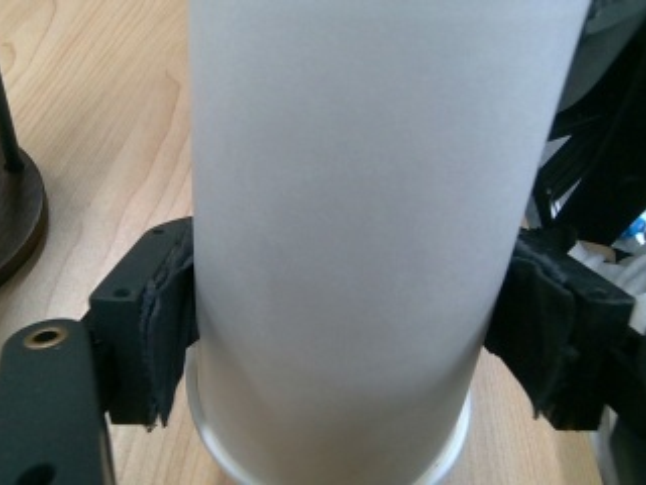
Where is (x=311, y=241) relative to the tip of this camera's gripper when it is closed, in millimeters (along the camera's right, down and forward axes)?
(-3, -2, -50)

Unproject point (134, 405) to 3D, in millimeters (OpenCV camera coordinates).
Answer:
(-32, 28, 72)

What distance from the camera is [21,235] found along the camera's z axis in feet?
0.58

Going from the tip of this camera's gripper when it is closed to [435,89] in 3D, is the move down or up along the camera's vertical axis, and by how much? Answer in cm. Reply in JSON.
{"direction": "up", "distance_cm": 2.0}

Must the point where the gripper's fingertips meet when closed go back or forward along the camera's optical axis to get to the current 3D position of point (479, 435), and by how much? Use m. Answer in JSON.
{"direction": "forward", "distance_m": 0.086}

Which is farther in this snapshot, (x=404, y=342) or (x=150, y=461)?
(x=150, y=461)

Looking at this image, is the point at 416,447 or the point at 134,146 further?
the point at 134,146

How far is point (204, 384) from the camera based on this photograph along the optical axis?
9.2 centimetres

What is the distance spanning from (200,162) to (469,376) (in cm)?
6.5

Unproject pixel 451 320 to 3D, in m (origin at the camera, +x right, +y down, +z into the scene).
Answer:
(0.020, 0.013, 0.072)

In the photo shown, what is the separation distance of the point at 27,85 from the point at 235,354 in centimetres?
25.3

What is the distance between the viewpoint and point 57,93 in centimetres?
24.6

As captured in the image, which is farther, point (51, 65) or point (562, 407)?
point (51, 65)

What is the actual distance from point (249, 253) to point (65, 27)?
1.020ft

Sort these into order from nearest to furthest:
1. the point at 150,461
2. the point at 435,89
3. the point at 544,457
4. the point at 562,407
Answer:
1. the point at 435,89
2. the point at 562,407
3. the point at 150,461
4. the point at 544,457

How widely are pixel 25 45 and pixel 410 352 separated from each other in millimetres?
312

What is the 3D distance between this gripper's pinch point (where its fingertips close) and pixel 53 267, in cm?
14.0

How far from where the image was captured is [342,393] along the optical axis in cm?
7.4

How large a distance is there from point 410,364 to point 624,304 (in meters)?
0.03

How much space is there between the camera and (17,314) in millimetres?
167

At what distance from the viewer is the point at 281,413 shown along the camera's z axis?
0.08m

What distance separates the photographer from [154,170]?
23.2cm

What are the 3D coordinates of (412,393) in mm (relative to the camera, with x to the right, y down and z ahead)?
(15, 26, 77)

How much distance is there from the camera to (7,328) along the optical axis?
0.16 metres

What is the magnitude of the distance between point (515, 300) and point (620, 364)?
19 mm

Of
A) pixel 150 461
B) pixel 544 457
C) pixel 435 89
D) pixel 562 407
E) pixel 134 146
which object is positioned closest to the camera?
pixel 435 89

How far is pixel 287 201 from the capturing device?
0.197ft
